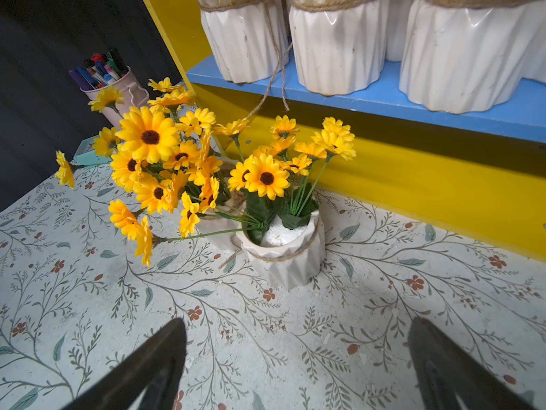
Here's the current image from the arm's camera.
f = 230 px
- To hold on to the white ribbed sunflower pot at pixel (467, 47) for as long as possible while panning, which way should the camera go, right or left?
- right
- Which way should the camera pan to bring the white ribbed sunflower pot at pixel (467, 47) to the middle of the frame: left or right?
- right
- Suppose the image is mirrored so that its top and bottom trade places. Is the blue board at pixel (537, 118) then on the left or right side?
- right
